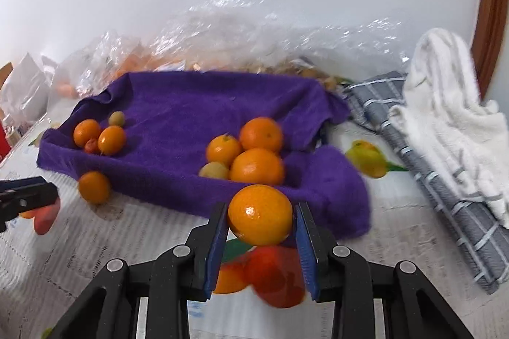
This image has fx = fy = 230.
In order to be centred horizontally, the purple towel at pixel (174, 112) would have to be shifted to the right.
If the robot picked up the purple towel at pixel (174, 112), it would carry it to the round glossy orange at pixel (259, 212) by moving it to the right in the frame.
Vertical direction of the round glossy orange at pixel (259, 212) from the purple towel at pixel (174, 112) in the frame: down
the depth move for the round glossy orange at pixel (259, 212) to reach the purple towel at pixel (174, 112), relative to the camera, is farther
